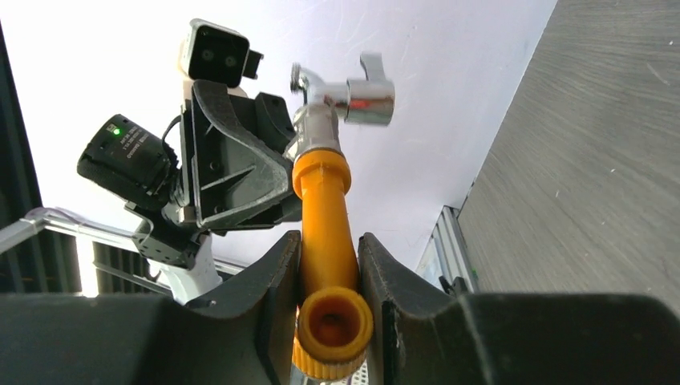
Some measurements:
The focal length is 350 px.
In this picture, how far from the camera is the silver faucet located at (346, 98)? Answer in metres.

around 0.198 metres

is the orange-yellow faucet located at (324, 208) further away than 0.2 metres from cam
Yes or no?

no

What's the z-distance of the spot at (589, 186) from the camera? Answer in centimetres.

around 31.0 centimetres

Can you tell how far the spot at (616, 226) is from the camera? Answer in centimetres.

around 26.8 centimetres

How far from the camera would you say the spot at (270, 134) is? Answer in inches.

around 9.7 inches

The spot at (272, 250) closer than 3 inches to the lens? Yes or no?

no

